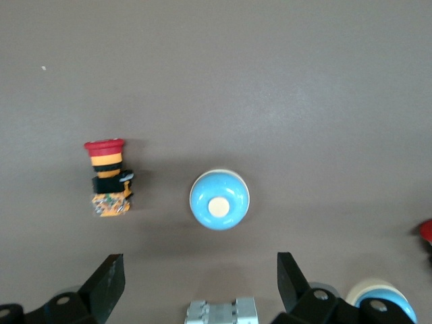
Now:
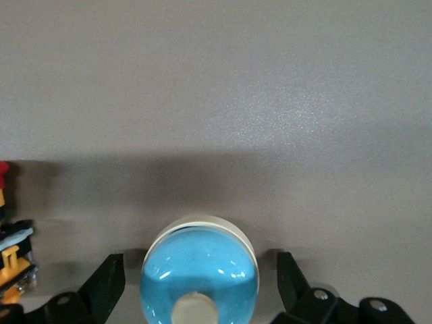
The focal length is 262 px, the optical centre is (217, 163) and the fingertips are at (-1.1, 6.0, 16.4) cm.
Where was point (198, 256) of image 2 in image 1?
[219, 183]
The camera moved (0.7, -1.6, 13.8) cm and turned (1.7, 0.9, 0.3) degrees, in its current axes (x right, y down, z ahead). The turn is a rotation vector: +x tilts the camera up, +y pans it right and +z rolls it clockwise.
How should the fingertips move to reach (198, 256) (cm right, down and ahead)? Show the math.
In image 1: (219, 183)
Lens distortion: small
Without the rotation = (219, 183) rotated by (-1.7, -0.9, -0.3) degrees = (215, 191)
Disparity in y = 191 - 256 = -65 px
Pixels from centre = 191 - 163 = 28 px
Depth = (focal length * move down - pixels from centre * move ahead) / disparity = (262 * (-1.6) - 28 * 13.8) / (-65) = (-419.2 - 386.4) / (-65) = -805.6 / (-65) = 12.4 cm
Right of the camera = (x - centre x) * depth / focal length = (198 - 217) * 12.4 / 262 = -0.9 cm
Down from the camera = (y - centre y) * depth / focal length = (256 - 163) * 12.4 / 262 = 4.4 cm
Offset = (right, down, depth) - fingertips = (-0.9, 4.4, 12.4) - (-1.1, 6.0, 16.4) = (0.2, -1.6, -4.0) cm
Between the fingers? no
